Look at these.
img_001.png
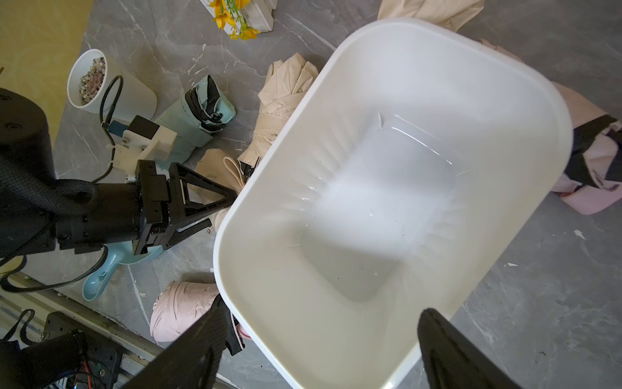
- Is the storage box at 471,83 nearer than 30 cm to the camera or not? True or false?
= True.
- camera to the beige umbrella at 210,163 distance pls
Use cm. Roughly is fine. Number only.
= 30
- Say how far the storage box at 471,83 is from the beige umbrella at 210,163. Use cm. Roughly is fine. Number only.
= 30
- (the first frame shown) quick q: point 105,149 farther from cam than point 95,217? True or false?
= True.
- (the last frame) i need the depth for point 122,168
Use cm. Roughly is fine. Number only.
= 25
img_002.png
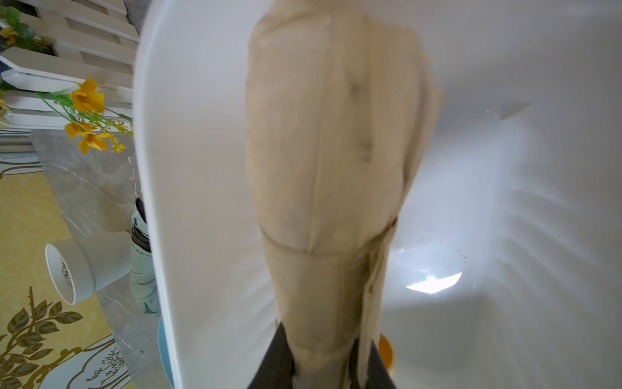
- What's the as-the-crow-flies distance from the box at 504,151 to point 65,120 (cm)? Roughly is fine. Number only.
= 41
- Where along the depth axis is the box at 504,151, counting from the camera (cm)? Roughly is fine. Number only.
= 14
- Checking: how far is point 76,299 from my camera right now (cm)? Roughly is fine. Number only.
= 32
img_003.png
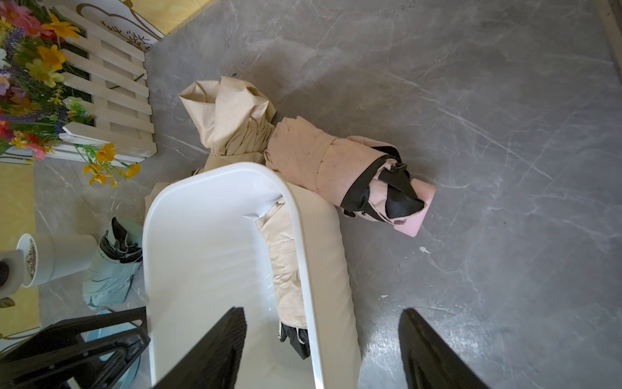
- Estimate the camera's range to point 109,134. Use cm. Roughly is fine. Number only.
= 35
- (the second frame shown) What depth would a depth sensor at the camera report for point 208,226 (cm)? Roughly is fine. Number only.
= 10
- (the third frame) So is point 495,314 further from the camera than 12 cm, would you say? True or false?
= True.
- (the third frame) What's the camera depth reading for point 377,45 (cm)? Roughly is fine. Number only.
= 27
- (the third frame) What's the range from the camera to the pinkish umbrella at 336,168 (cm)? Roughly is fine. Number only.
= 22
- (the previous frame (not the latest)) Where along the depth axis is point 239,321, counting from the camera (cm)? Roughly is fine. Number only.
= 13
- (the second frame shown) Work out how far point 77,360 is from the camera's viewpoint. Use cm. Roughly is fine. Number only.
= 50
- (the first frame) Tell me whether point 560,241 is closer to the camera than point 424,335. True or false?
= False.
